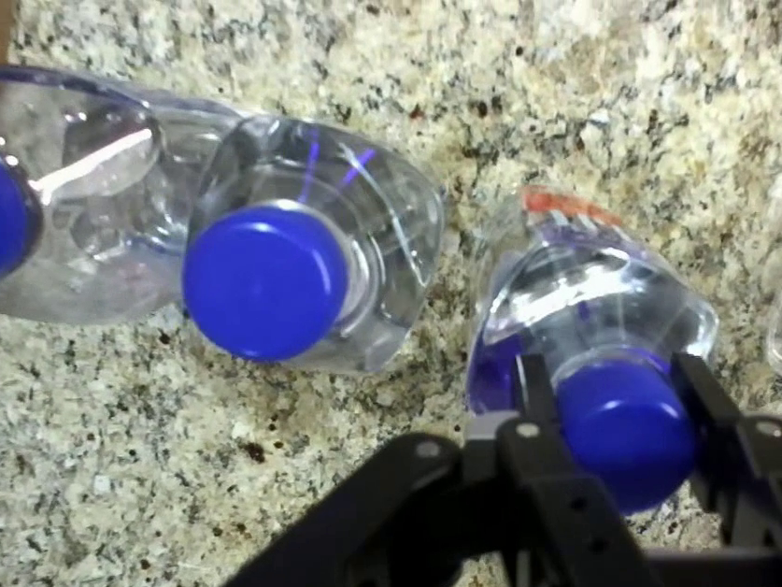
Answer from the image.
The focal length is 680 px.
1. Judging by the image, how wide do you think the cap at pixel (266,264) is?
Something like 3.0 cm.
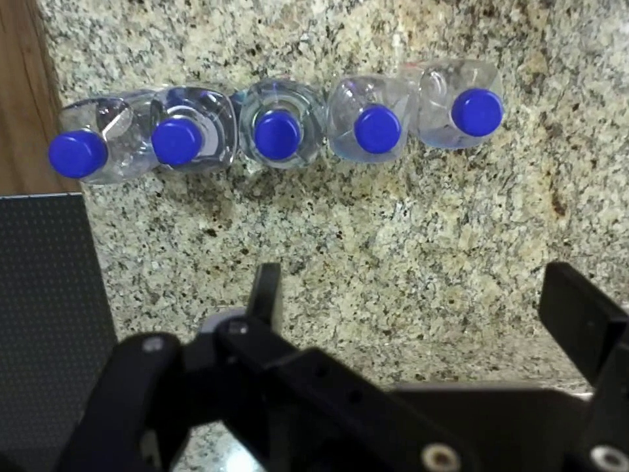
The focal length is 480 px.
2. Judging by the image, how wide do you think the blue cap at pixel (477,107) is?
Something like 3.2 cm.
